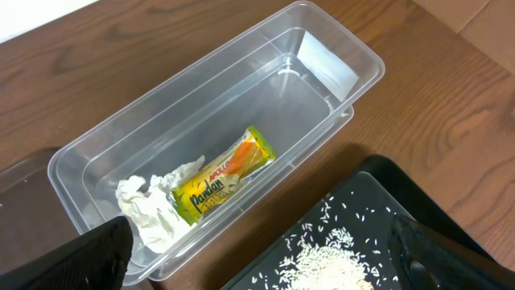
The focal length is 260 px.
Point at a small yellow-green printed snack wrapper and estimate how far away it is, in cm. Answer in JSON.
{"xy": [212, 186], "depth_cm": 30.0}
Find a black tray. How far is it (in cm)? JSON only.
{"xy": [378, 193], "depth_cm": 32.3}
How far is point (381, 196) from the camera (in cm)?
32.1
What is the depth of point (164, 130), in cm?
31.7
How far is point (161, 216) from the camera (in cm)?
27.2
